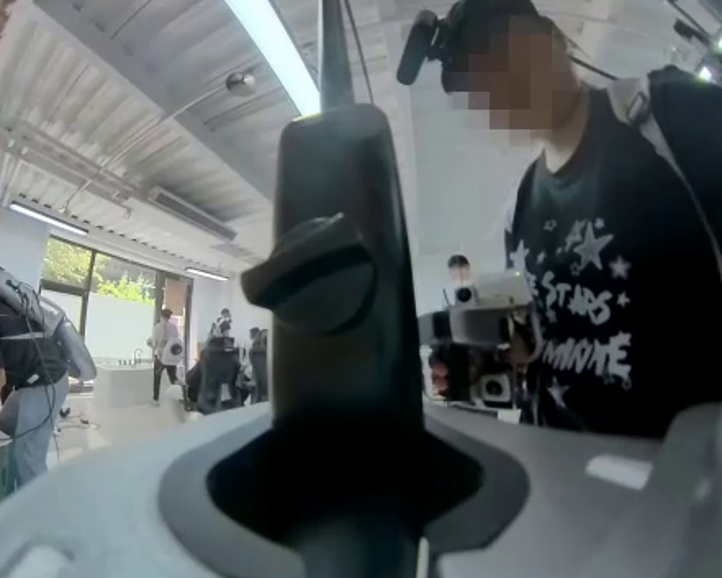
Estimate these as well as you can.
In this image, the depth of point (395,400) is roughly 7.5 cm.
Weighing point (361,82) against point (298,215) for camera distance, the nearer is point (298,215).
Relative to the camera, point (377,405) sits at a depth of 7.4 cm.
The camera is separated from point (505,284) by 24.3 cm.
